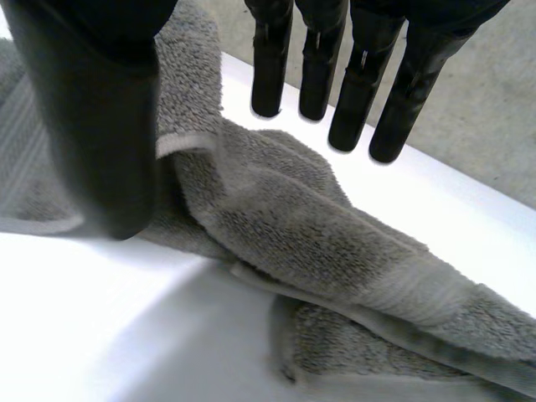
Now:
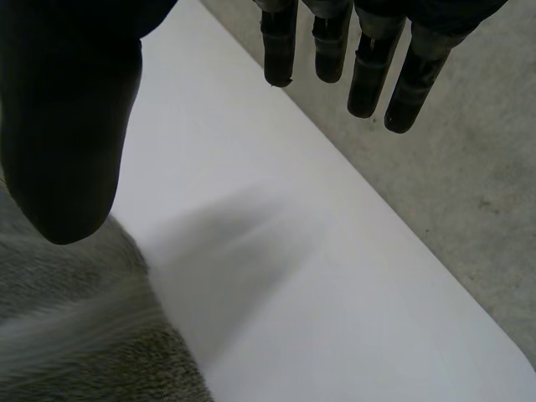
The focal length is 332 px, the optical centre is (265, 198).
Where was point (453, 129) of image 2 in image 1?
[490, 87]
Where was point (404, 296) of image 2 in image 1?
[504, 233]
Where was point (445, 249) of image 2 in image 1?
[517, 189]
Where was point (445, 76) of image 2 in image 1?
[469, 48]
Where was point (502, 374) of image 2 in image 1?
out of view
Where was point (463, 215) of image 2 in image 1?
[524, 154]
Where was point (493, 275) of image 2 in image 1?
out of view
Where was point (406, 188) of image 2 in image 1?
[464, 148]
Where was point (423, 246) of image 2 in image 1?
[497, 192]
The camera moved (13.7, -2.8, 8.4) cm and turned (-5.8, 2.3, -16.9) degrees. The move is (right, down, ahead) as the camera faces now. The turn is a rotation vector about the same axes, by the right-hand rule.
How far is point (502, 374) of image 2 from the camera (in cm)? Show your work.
In image 1: out of view, so can't triangulate
Estimated depth ≈ 44.2 cm
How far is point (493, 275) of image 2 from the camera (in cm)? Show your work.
In image 1: out of view, so can't triangulate
Estimated depth ≈ 49.1 cm
